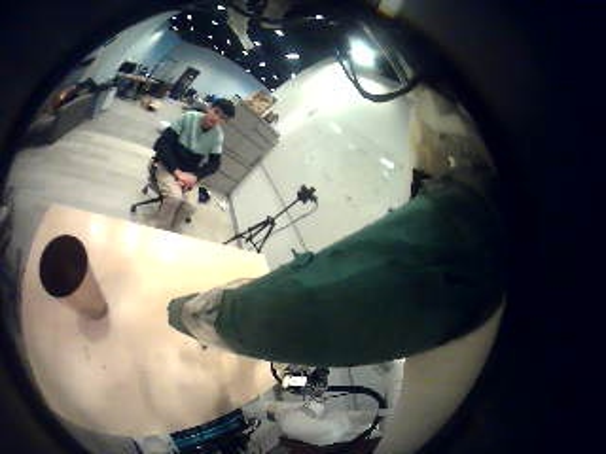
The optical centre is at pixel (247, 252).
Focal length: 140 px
Q: Tell me the distance from the viewpoint to the spot at (171, 244). I need it in mm. No need to be exact. Format: JSON
A: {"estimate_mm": 555}
Q: camera to the spot at (224, 367) distance pls
I need it in mm. No need to be exact. Format: JSON
A: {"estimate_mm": 435}
Q: Which sits further from the lens, the spot at (277, 252) or the spot at (283, 137)? Format: JSON
A: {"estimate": "spot at (283, 137)"}
